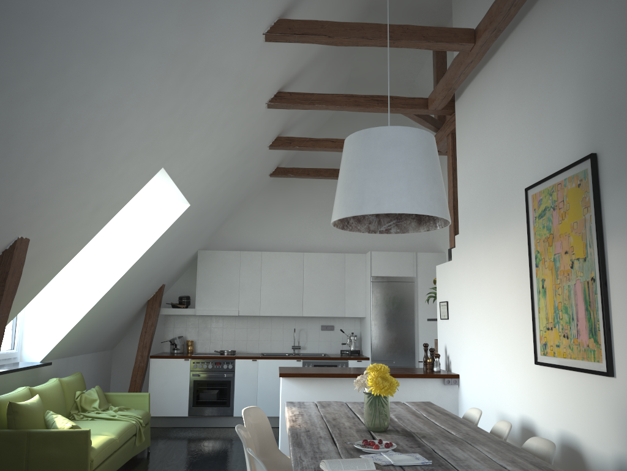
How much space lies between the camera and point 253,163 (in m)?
6.70

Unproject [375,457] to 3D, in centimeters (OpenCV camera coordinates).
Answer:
(28, 98, 241)

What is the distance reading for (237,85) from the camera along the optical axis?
173 inches

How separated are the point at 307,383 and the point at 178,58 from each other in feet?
10.1

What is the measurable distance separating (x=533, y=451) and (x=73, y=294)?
4.52 m

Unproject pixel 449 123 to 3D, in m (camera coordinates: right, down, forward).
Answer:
(1.40, -1.15, 5.57)

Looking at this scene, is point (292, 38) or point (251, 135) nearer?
point (292, 38)

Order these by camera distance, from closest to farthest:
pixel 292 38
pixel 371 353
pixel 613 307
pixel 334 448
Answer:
pixel 334 448 → pixel 613 307 → pixel 292 38 → pixel 371 353

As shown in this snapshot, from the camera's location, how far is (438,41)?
13.6ft

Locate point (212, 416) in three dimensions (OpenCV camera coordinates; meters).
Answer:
(-1.33, 2.38, 7.13)

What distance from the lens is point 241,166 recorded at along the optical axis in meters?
6.32

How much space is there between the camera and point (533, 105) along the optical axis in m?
3.71

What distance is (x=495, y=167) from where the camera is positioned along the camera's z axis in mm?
4339

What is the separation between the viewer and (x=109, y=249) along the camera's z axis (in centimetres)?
562

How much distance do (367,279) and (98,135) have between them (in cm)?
506

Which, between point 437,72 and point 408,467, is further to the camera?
point 437,72

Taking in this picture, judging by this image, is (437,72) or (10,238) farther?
(437,72)

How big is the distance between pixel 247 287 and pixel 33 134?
5.17m

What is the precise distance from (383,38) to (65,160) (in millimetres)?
2436

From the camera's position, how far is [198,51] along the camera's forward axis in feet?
11.2

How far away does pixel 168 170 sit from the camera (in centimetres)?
449

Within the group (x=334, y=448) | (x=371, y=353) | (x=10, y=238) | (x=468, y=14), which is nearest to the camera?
(x=334, y=448)

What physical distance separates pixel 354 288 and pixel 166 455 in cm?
337
